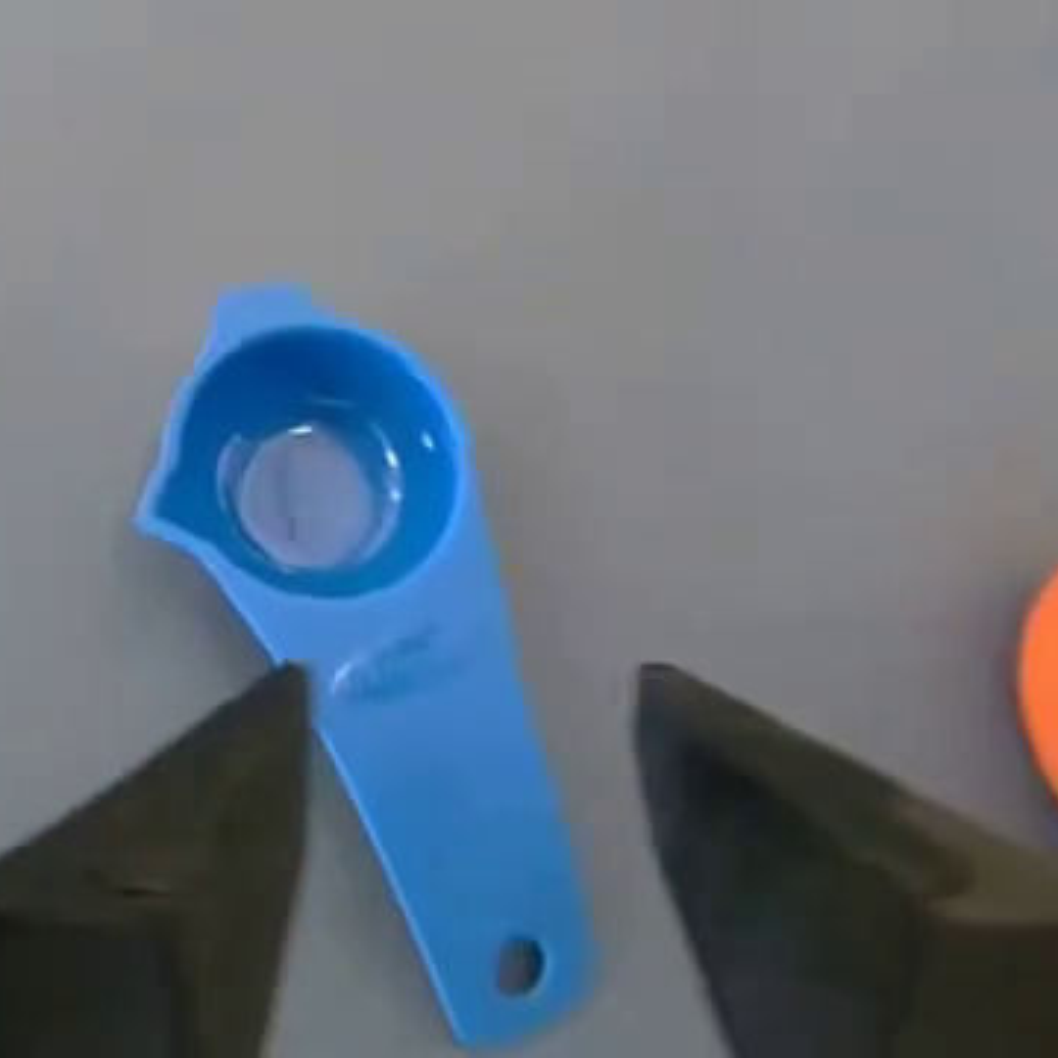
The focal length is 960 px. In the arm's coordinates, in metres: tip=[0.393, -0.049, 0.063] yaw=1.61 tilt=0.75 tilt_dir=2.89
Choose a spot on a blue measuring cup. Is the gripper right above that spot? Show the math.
Blue measuring cup: at (333, 603)
Going straight down, the gripper lands at: (362, 768)
Gap right in the picture ≈ -0.007 m
Gap up in the picture ≈ 0.026 m
Picture right, in the arm's axes = (cos(yaw), sin(yaw)) = (cos(1.61), sin(1.61)) = (-0.039, 0.999)
Picture up, in the arm's axes = (-sin(yaw), cos(yaw)) = (-0.999, -0.039)
Move = gap right × picture right + gap up × picture up = -0.007 × (-0.039, 0.999) + 0.026 × (-0.999, -0.039) = (-0.026, -0.008) m
Goal = tip + move = (0.393, -0.049) + (-0.026, -0.008) = (0.367, -0.057) m
Length of the move = √((-0.026)² + (-0.008)²) = 0.027 m
Lined up (within 0.02 m)? 0.027 ≥ 0.02, so no
